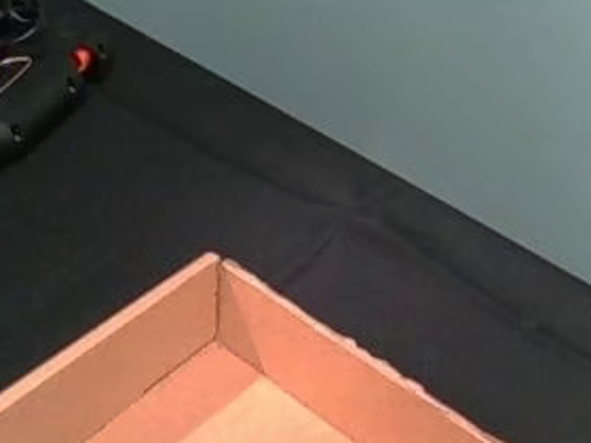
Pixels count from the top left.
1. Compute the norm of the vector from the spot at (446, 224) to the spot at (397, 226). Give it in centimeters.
2.2
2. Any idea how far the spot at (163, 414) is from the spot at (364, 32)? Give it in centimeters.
51.1
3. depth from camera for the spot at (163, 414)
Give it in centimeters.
27.3
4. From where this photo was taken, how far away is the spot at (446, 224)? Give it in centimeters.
36.1
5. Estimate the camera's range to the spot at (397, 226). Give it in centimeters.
35.7
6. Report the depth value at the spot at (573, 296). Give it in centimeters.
33.7
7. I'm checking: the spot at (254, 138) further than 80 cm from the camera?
no
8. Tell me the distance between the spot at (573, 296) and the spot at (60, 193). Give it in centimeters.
21.7
